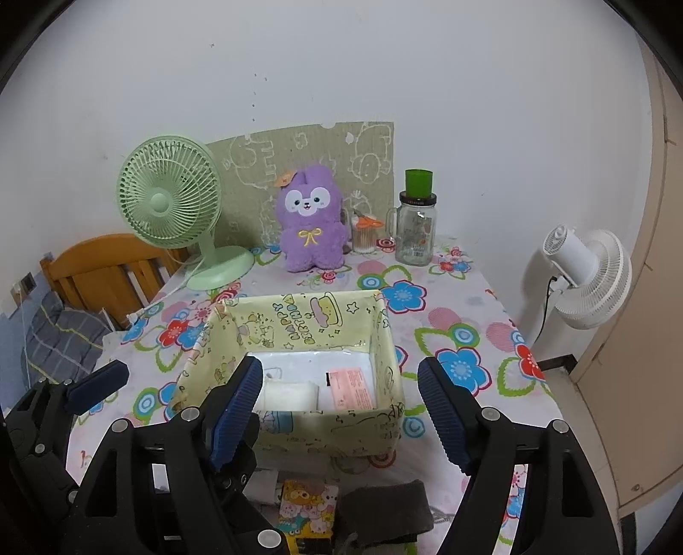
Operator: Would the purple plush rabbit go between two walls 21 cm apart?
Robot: Yes
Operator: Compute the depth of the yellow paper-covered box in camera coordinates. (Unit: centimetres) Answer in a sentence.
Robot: The distance from the camera to the yellow paper-covered box is 30.5 cm.
